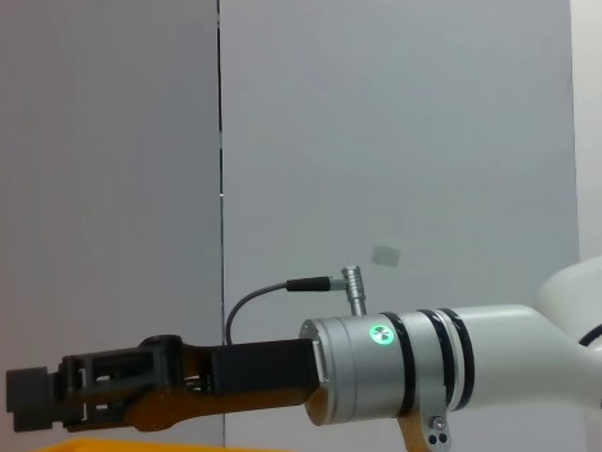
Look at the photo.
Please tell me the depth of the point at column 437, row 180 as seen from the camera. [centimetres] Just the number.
86.5
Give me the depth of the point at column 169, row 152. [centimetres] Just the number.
84.3
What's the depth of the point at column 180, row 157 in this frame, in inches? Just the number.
34.0
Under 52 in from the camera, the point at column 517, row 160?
yes
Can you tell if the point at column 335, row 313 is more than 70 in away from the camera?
no
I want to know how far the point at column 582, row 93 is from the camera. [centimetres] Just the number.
253.0
